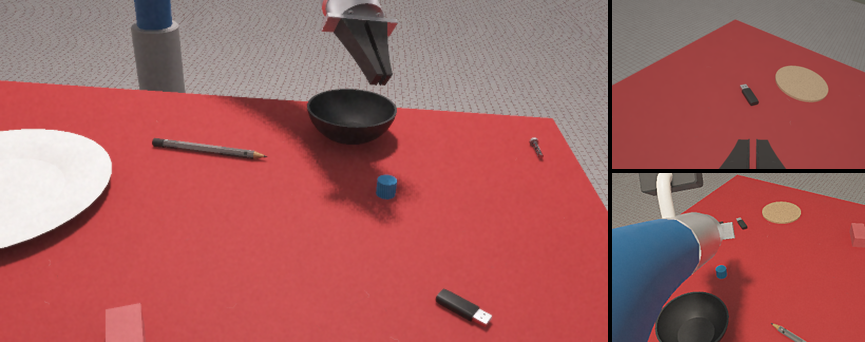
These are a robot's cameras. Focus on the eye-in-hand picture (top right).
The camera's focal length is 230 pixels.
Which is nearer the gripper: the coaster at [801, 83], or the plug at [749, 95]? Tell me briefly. closer: the plug
